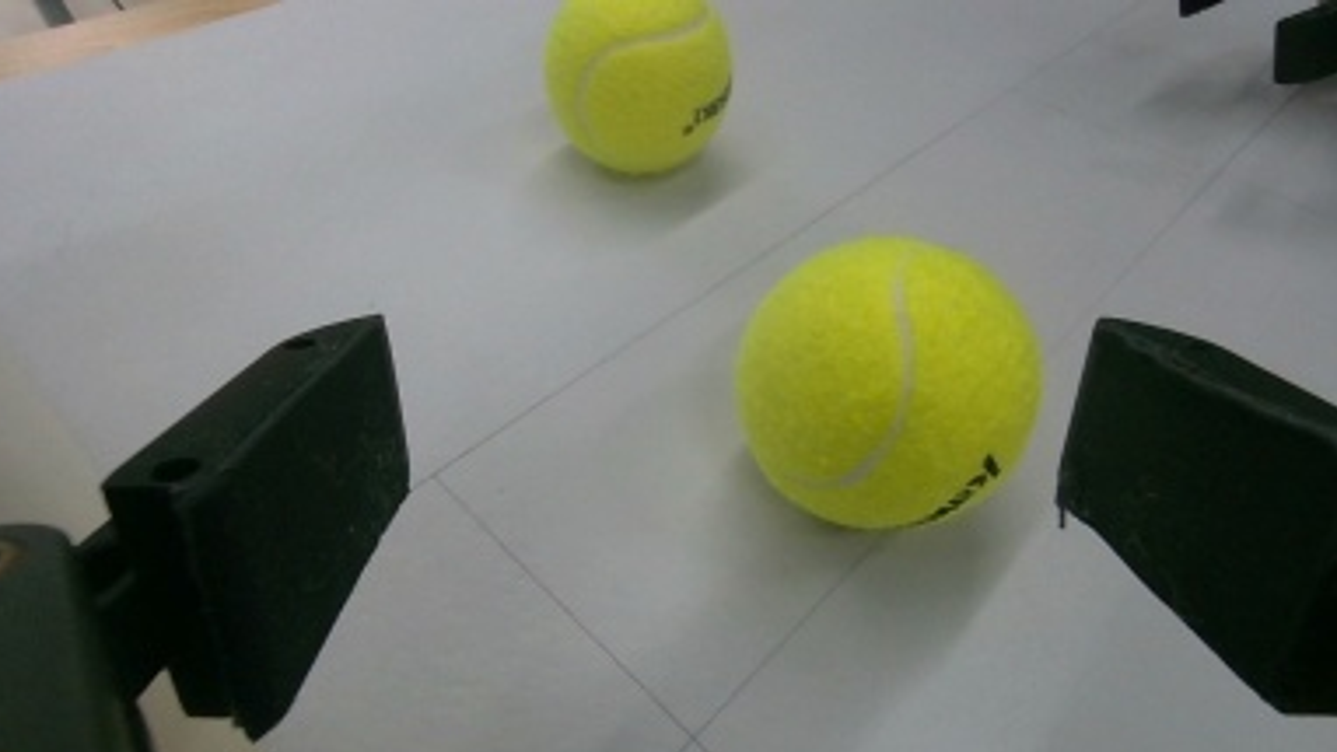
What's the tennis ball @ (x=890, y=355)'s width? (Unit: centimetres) about 6.2 cm
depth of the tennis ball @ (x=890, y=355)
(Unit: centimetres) about 14.5 cm
